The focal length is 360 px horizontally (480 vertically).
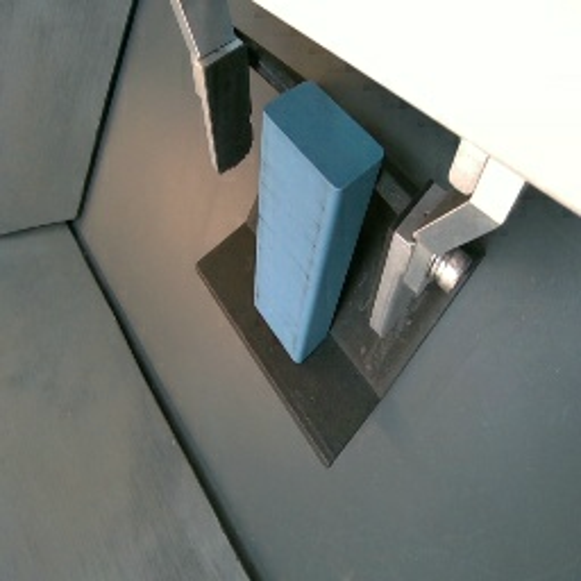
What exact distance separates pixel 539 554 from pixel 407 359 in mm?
88

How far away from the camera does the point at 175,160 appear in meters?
0.280

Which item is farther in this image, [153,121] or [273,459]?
[153,121]

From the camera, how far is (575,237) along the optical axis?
14.9cm

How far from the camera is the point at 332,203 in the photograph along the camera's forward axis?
0.119 meters

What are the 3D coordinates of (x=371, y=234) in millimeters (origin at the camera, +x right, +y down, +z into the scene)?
(47, -22, 190)

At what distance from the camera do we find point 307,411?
18.9cm

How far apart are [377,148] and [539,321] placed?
0.328ft

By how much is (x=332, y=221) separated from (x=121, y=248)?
26.4 centimetres

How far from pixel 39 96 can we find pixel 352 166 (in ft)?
1.057

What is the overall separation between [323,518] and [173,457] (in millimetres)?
128

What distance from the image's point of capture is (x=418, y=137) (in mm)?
181

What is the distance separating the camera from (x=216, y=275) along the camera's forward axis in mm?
220

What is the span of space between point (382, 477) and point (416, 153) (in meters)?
0.137

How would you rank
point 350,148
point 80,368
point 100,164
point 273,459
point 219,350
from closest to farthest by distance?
1. point 350,148
2. point 273,459
3. point 219,350
4. point 80,368
5. point 100,164

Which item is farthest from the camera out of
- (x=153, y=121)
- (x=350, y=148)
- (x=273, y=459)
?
(x=153, y=121)

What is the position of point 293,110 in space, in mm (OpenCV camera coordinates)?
(4, -50, 130)

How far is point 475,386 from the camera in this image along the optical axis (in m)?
0.174

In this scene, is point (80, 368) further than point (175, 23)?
Yes

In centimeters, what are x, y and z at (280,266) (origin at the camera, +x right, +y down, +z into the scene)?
(-0.2, -0.8, 16.7)

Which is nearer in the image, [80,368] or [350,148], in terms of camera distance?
[350,148]

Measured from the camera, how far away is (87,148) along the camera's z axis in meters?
0.333

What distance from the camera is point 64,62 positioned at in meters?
0.301
